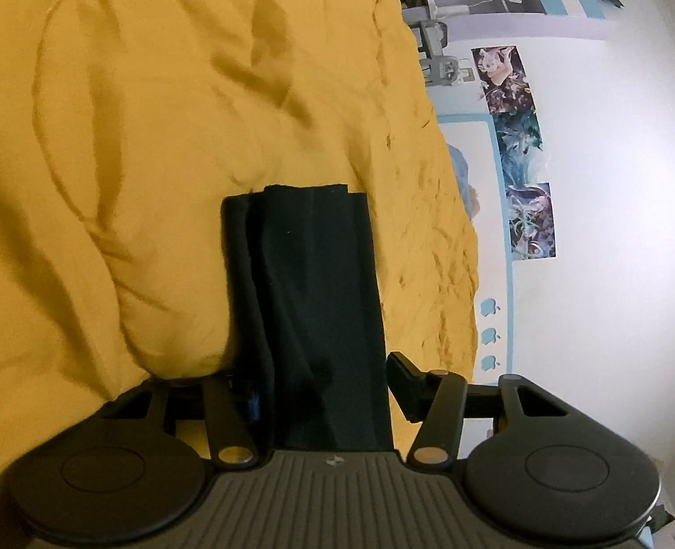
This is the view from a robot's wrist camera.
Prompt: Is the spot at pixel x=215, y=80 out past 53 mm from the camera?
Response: Yes

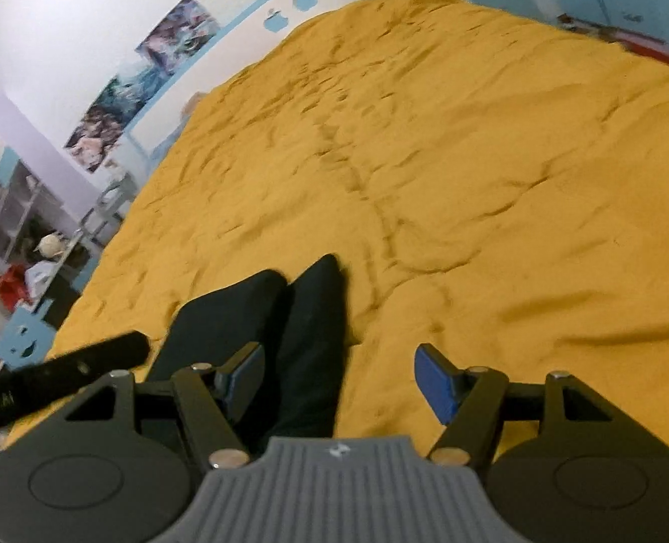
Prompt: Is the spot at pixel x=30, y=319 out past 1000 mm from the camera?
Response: Yes

